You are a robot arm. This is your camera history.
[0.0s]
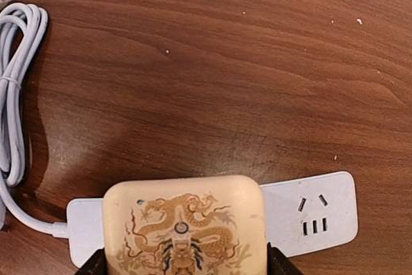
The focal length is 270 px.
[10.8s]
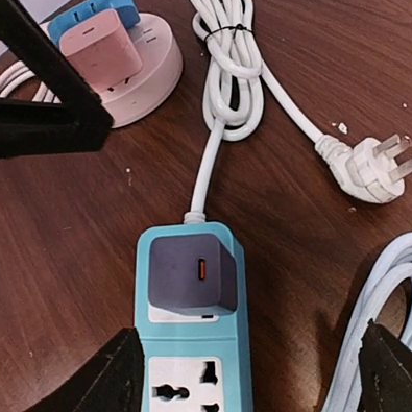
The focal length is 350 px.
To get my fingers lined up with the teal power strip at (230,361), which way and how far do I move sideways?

0.009 meters to the left

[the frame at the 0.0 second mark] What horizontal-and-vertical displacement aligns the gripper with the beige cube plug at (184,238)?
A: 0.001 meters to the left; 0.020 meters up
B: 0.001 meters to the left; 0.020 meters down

A: 0.001 meters to the left; 0.020 meters up

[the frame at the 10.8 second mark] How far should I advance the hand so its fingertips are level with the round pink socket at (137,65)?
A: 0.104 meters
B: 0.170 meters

B: 0.170 meters

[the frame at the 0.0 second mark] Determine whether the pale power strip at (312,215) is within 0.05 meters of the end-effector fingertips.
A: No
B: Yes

A: No

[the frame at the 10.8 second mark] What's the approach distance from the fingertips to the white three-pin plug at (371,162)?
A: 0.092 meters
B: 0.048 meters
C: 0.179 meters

A: 0.092 meters

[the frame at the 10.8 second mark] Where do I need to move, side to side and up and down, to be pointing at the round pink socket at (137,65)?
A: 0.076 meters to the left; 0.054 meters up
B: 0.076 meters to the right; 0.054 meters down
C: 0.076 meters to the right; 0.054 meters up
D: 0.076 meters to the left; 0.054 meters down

A: 0.076 meters to the left; 0.054 meters up

